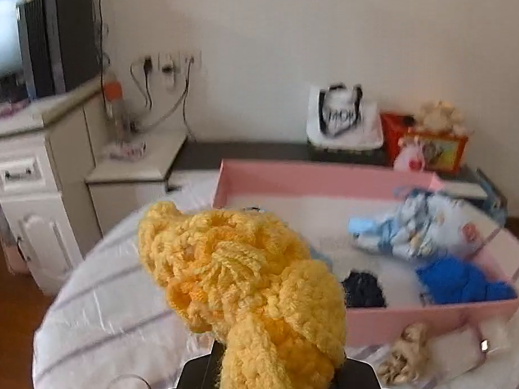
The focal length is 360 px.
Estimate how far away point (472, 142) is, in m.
1.594
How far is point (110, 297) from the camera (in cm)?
35.8
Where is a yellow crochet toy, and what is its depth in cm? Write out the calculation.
Location: (238, 275)
Opposite edges: (218, 340), (336, 279)
Span in pixels = sqrt((336 - 218)**2 + (340 - 279)**2) = 133 px
Physical span ~ 3.8 cm
Depth = focal length * physical span / span in pixels = 360 * 3.8 / 133 = 10.3 cm
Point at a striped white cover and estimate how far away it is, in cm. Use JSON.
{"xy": [109, 346], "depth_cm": 31.1}
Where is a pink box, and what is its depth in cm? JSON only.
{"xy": [244, 178], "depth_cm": 52.2}
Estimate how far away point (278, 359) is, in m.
0.084
